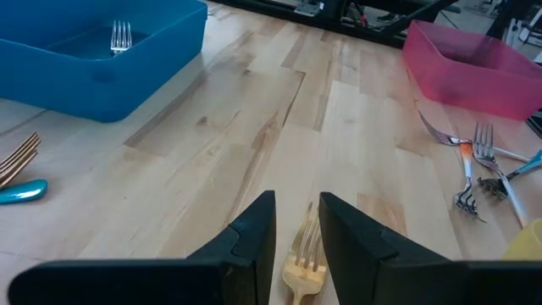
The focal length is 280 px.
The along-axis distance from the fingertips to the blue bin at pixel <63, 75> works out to 14.4cm.
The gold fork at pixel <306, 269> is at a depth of 17.9cm.
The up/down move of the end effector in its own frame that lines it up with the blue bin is 4.0cm up.
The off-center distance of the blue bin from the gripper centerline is 19.1cm to the left.
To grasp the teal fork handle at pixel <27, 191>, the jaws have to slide left.
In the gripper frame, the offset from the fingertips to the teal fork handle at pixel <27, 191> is 18.5cm to the left, 3.5cm down and 7.4cm forward.
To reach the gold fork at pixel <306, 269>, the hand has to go right.
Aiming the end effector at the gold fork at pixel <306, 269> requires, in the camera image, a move down.
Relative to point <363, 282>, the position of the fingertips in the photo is higher.
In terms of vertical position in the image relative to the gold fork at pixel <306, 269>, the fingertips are further up.
